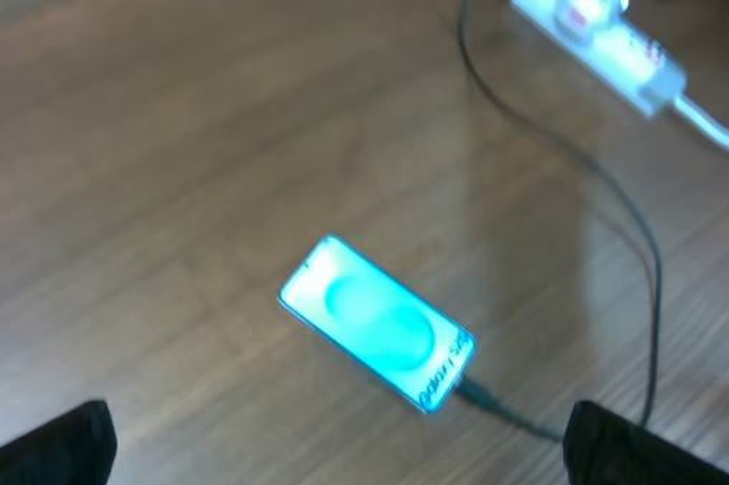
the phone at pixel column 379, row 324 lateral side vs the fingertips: Right.
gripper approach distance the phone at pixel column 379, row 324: 22.4 cm.
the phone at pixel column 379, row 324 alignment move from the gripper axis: Right: 2.6 cm, then down: 12.6 cm.
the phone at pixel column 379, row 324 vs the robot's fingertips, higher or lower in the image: Higher.
